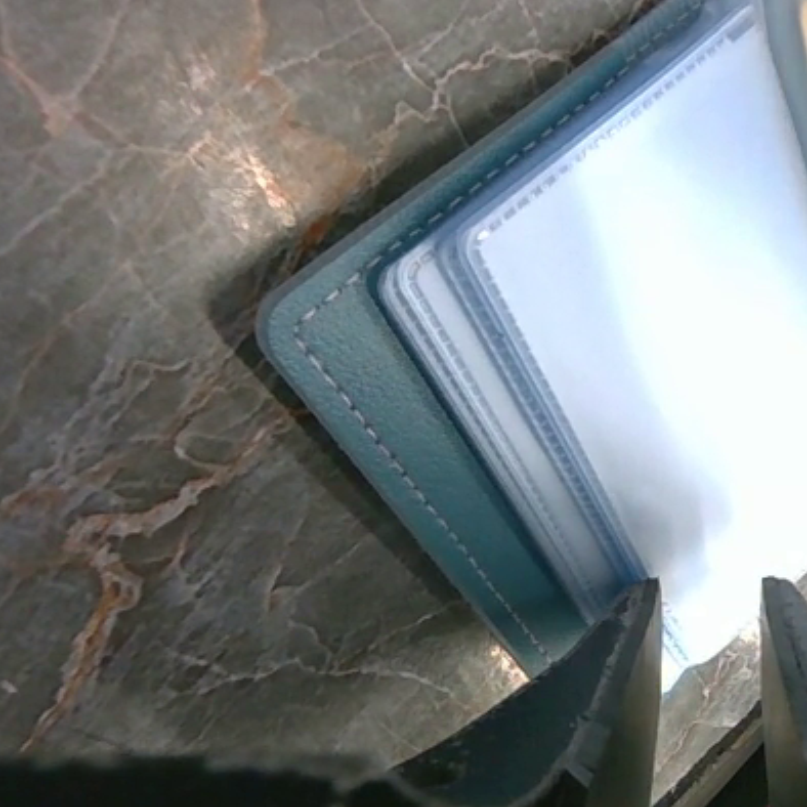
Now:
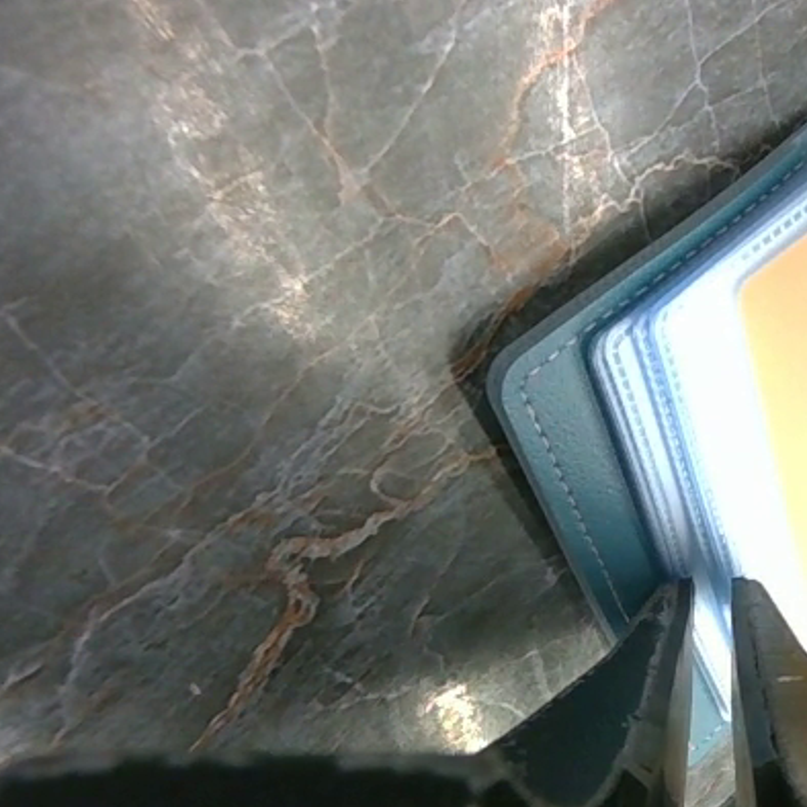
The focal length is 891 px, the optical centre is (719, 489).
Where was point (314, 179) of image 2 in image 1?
[6, 110]
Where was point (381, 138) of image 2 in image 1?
[84, 56]
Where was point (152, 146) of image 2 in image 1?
out of view
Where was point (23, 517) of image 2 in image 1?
out of view
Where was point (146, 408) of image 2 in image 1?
out of view
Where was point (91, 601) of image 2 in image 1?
out of view
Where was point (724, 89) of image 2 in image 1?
out of view
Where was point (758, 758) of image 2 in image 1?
on the gripper
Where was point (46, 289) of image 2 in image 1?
out of view
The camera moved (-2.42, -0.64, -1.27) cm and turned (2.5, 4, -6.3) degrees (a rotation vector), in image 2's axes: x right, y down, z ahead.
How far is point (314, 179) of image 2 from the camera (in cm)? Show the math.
Same point in image 1: (6, 110)
Lens distortion: too large to triangulate
Depth by eye ~ 8.8 cm
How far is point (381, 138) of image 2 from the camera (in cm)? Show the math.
Same point in image 1: (84, 56)
Lens distortion: too large to triangulate
Depth by eye ~ 9.1 cm
